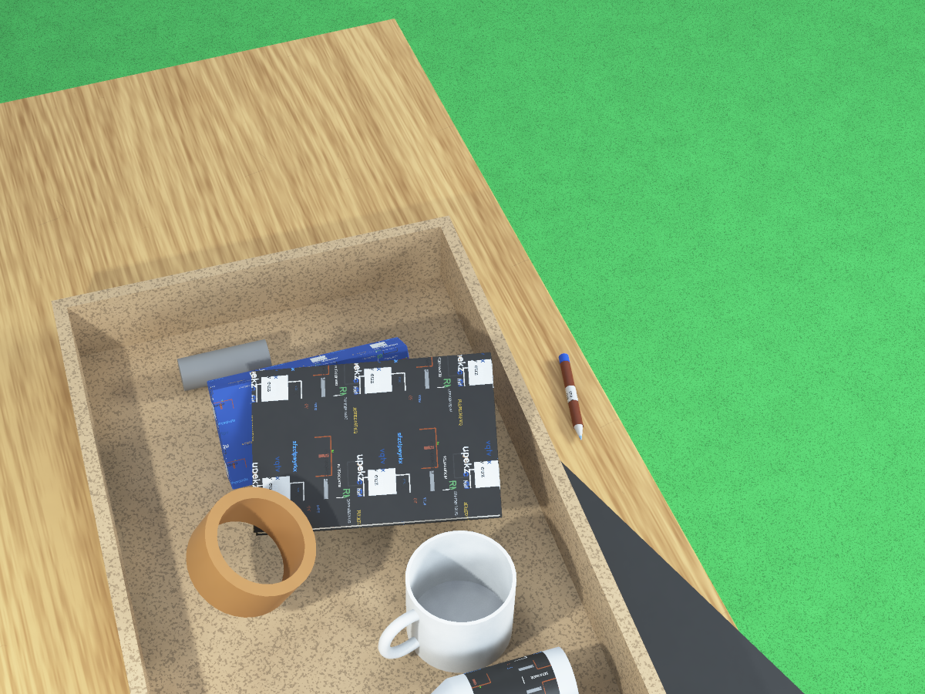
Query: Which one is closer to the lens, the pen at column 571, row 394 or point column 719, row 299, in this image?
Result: the pen at column 571, row 394
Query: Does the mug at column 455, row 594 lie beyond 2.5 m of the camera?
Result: nope
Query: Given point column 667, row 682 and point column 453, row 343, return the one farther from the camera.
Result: Point column 453, row 343, I'd say.
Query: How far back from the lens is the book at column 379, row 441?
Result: Roughly 1.32 m from the viewpoint.
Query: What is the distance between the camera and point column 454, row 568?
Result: About 1.32 m.
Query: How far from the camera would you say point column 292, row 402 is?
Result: I'd estimate 1.34 m.
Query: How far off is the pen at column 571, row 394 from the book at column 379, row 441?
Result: I'd say 0.23 m.
